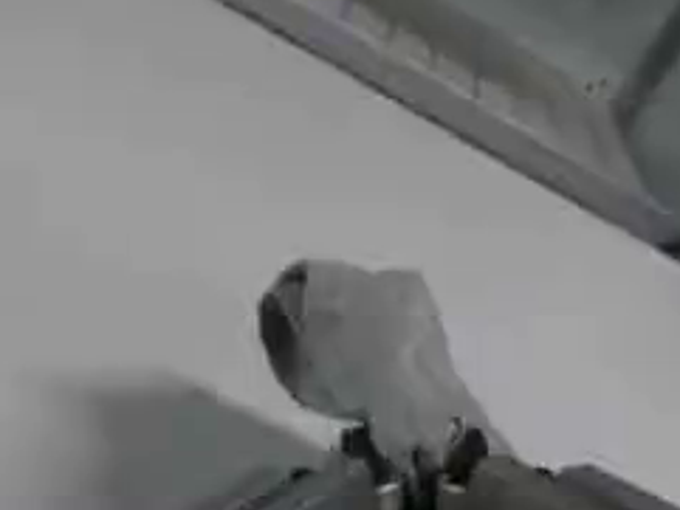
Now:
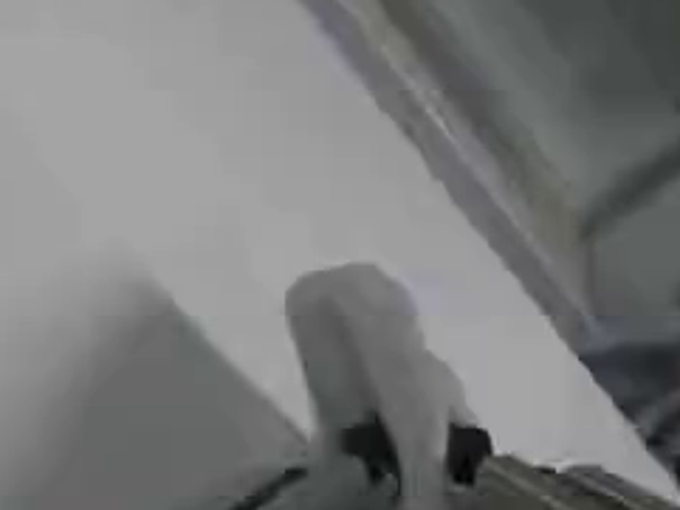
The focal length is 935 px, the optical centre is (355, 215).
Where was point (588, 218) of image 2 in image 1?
[622, 105]
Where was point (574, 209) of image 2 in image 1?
[606, 105]
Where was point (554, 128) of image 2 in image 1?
[560, 39]
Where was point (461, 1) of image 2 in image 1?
out of view
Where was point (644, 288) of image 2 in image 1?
out of view
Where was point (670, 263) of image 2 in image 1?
out of view
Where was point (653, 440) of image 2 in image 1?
out of view
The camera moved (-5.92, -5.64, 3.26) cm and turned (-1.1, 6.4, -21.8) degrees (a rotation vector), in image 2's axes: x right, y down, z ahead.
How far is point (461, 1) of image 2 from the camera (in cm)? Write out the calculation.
In image 1: out of view, so can't triangulate
Depth ≈ 129.2 cm
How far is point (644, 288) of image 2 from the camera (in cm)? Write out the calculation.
In image 1: out of view, so can't triangulate
Depth ≈ 110.0 cm
